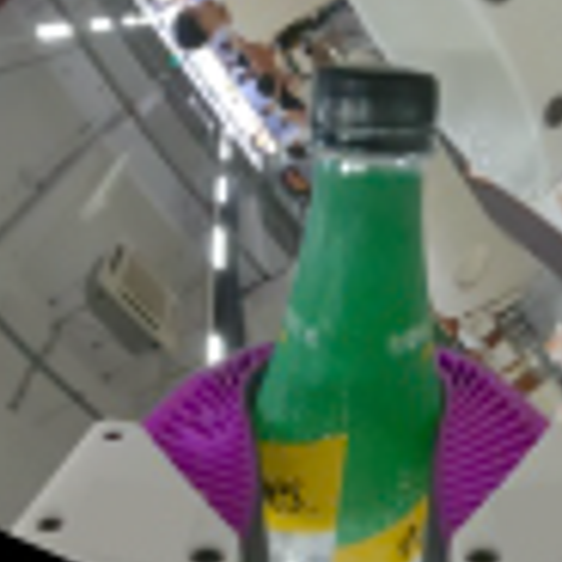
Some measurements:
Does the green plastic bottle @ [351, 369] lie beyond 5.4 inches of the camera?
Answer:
nope
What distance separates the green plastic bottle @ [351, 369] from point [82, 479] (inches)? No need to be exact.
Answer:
They're about 2 inches apart.
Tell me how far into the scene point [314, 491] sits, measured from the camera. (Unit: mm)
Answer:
I'd estimate 115 millimetres.
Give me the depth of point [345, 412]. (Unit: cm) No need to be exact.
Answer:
Around 11 centimetres.
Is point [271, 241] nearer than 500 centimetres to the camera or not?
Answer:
nope
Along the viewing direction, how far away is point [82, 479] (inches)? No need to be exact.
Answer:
4 inches or so.
